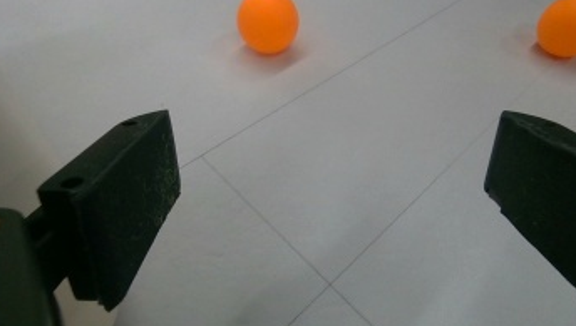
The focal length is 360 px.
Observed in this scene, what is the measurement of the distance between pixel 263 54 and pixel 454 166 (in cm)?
14.1

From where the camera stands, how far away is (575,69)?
23.6 centimetres

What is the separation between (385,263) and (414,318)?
0.078ft

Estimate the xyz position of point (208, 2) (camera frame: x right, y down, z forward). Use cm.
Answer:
(-6.3, -12.8, 29.1)

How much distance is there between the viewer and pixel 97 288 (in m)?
0.070

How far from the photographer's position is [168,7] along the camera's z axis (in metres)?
0.286

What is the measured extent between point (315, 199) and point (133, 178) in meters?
0.105

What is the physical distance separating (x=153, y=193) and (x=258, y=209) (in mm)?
85

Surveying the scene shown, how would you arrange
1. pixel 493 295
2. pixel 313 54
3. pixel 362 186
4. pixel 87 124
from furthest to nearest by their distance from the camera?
1. pixel 313 54
2. pixel 87 124
3. pixel 362 186
4. pixel 493 295

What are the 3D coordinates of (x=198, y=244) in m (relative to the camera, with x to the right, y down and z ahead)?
(-0.038, 0.035, 0.157)

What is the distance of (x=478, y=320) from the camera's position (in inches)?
5.30

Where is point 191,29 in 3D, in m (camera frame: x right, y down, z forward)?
(-0.069, -0.097, 0.265)

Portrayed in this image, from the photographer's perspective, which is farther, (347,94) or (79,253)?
(347,94)

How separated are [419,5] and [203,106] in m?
0.200

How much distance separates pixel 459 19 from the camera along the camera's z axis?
0.278m

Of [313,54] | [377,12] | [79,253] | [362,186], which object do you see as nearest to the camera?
[79,253]

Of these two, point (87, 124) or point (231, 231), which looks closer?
point (231, 231)

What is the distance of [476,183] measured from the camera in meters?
0.176

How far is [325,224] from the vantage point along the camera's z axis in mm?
162

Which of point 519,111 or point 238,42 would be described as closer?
point 519,111

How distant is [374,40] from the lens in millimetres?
257

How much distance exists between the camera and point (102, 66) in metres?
0.238
